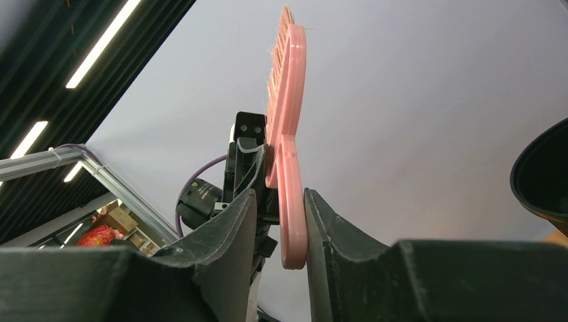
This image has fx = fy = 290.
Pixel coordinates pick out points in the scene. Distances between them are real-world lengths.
* **the point at (x=99, y=209) ↔ the point at (x=206, y=156) distance:** 4078 mm
* **depth reading for the point at (x=71, y=130):** 3233 mm
* **less depth (the point at (x=68, y=45) vs the point at (x=422, y=43)):** the point at (x=422, y=43)
* **distance camera to the point at (x=235, y=36):** 671 mm
